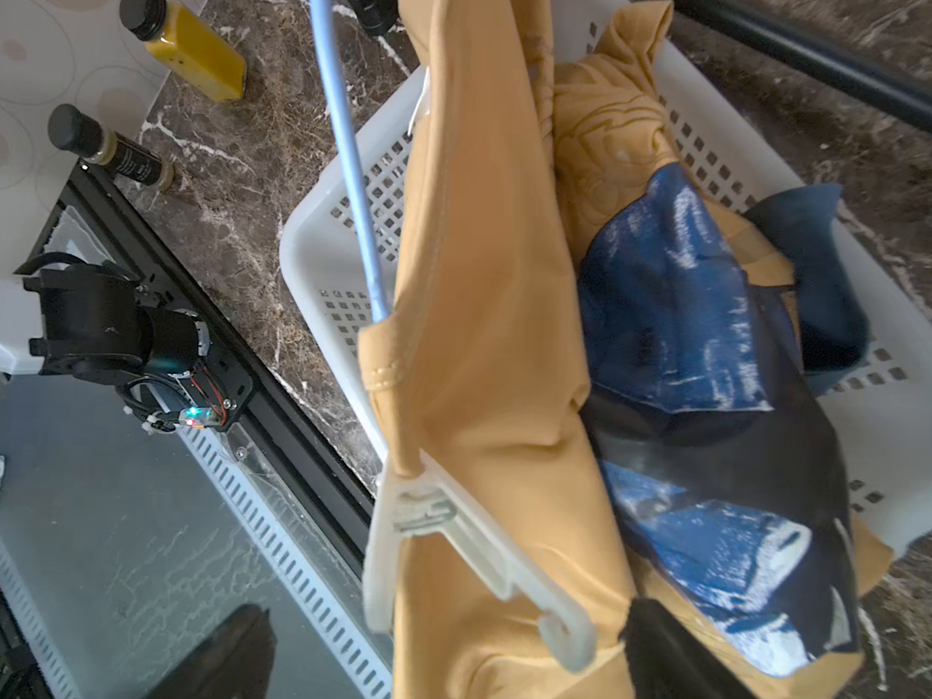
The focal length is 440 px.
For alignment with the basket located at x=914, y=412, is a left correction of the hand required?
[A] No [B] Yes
[A] No
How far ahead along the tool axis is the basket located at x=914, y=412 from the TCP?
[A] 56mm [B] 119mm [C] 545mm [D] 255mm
[B] 119mm
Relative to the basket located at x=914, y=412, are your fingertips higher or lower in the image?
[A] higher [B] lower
[B] lower
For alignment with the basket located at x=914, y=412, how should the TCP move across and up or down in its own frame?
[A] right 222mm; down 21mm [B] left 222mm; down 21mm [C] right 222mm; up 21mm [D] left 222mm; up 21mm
[A] right 222mm; down 21mm
